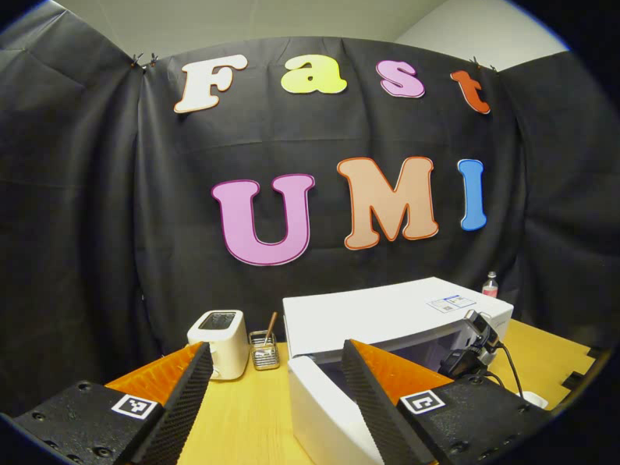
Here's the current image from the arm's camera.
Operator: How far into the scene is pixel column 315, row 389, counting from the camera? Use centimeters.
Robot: about 21.2cm
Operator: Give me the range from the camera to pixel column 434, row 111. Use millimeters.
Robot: about 747mm
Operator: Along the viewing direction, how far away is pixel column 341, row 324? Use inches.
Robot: about 14.6in
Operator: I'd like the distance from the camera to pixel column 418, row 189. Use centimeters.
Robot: about 74.4cm
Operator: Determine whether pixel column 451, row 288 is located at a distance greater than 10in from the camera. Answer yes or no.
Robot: yes
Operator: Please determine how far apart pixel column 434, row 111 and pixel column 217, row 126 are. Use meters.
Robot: about 0.777m
